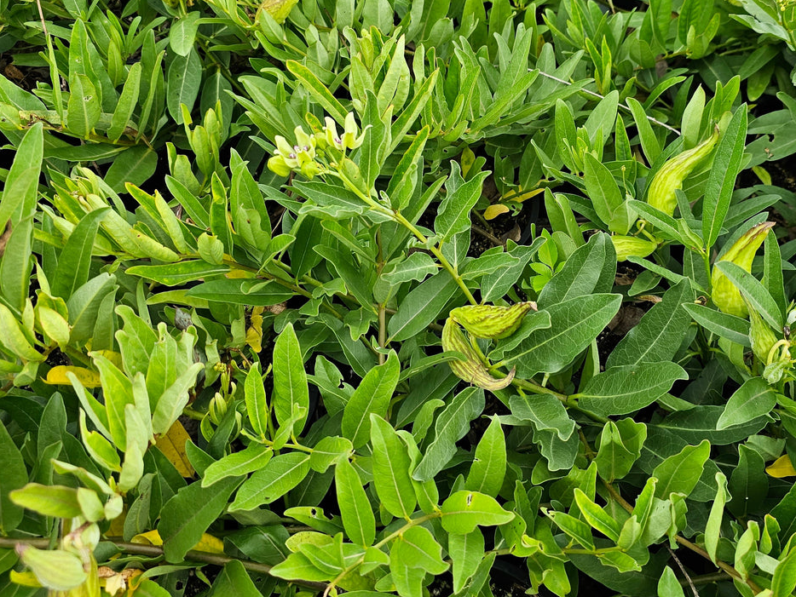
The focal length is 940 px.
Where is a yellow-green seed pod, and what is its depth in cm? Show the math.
Pixel: (742, 260)
Edges: (721, 311), (761, 223)
Size in the image = √((761 − 721)² + (311 − 223)²) = 97 px
Actual size ≈ 4.8 cm
Depth = focal length × actual size / size in the image = 940 × 4.8 / 97 = 46.5 cm
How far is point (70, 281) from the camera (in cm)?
44.8
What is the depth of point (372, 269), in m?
0.495
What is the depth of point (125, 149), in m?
0.582
